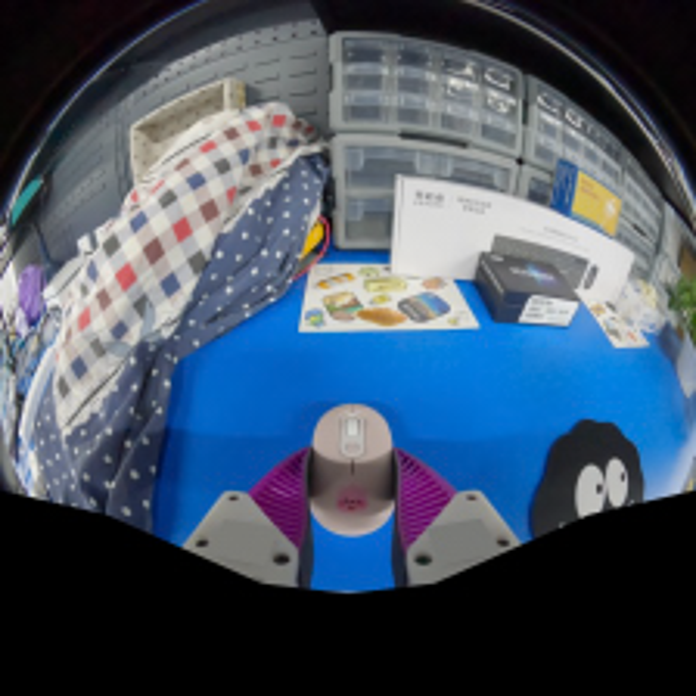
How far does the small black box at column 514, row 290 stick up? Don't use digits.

Six centimetres.

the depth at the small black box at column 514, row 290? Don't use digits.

Twenty-eight centimetres.

